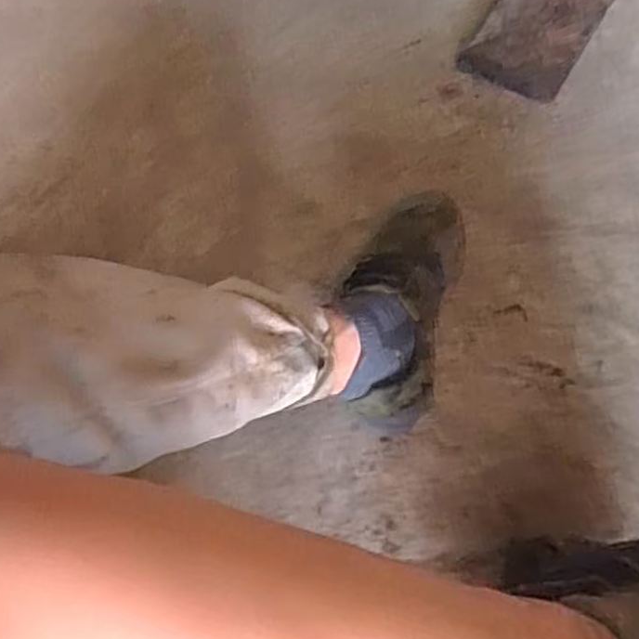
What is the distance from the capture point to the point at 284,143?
0.834 metres

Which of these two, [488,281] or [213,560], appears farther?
[488,281]

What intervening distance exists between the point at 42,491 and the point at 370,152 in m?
0.679

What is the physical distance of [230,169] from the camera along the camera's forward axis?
800 millimetres

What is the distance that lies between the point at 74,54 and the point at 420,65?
0.450 meters

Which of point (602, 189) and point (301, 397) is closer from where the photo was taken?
point (301, 397)

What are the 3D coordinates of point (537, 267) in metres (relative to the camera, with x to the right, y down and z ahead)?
(0.216, -0.060, 0.795)

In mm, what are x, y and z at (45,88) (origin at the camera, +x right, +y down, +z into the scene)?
(-357, -301, 825)

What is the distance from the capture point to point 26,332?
397 mm

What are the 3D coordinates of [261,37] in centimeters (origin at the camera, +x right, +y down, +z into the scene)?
(-8.4, -37.8, 89.9)

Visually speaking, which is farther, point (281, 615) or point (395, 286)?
point (395, 286)

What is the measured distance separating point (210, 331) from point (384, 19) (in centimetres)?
62.3

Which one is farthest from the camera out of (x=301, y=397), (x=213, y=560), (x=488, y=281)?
(x=488, y=281)

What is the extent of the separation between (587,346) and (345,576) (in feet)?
1.825

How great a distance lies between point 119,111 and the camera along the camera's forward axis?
82.5cm

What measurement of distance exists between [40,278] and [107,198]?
0.385 meters

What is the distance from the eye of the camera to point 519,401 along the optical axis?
0.739m

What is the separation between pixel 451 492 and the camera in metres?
0.692

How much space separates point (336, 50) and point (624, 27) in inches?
14.03

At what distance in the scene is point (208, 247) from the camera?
0.755 m

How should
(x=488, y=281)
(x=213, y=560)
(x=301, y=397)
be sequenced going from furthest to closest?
(x=488, y=281) → (x=301, y=397) → (x=213, y=560)

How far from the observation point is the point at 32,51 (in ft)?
2.772

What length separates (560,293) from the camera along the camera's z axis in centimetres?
78.6
